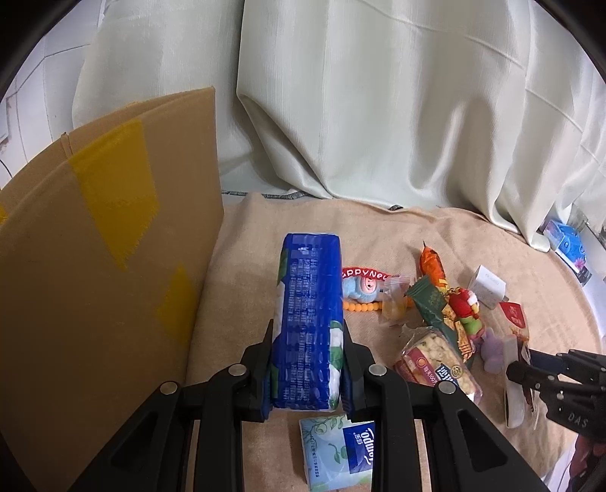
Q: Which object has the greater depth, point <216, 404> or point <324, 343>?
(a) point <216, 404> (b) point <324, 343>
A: b
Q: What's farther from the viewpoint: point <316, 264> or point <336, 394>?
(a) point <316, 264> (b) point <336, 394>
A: a
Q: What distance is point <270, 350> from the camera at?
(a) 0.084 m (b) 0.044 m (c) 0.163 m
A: a
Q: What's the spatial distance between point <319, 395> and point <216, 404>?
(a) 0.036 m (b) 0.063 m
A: a
